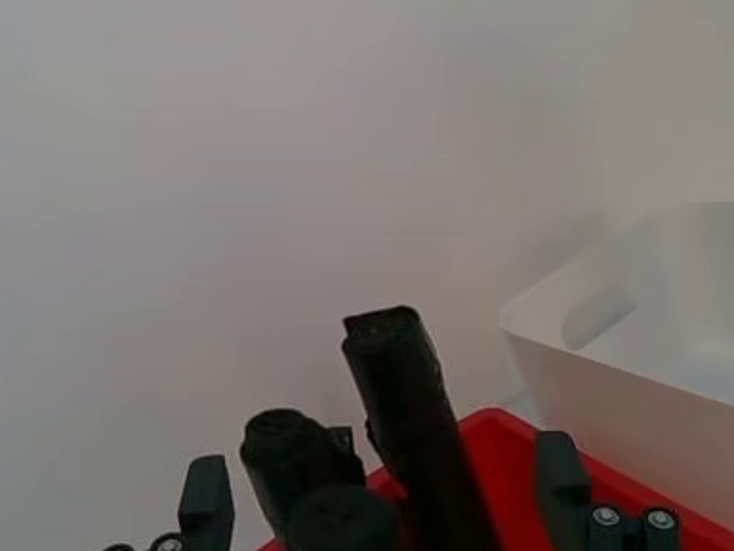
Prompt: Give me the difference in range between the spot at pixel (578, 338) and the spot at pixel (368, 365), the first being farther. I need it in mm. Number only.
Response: 138

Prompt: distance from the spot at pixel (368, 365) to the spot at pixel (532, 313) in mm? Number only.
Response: 156

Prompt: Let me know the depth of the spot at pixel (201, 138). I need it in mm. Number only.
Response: 443

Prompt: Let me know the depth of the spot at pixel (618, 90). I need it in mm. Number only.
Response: 586

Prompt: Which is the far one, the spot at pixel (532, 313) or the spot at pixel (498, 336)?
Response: spot at pixel (498, 336)

